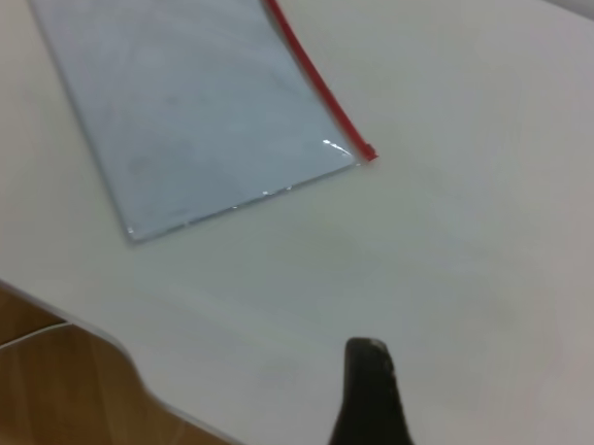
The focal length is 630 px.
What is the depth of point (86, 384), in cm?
109.4
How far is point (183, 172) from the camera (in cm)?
55.1
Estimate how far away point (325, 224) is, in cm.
54.0
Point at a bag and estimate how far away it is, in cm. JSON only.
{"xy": [189, 91], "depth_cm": 59.8}
